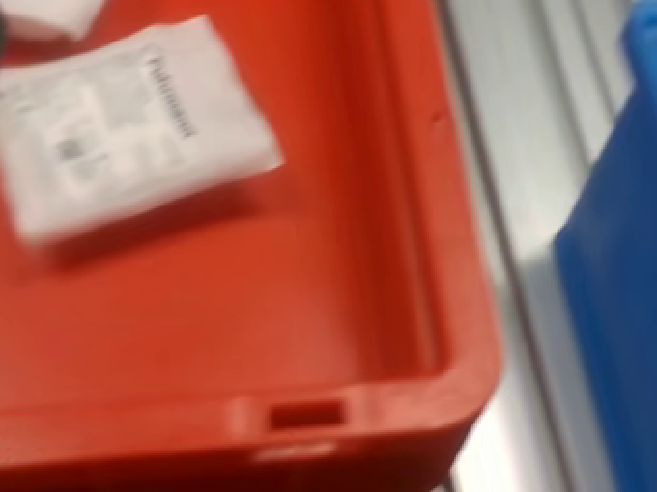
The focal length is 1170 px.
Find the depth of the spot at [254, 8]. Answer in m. Looks like 0.468 m.
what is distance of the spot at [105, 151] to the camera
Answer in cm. About 40.0 cm.
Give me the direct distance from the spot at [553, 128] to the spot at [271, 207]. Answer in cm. About 11.7 cm, straight-line.
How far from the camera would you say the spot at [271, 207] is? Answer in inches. Looks like 16.8 in.
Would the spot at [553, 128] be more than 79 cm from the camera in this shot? No.
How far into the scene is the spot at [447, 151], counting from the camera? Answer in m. Looks like 0.351 m.
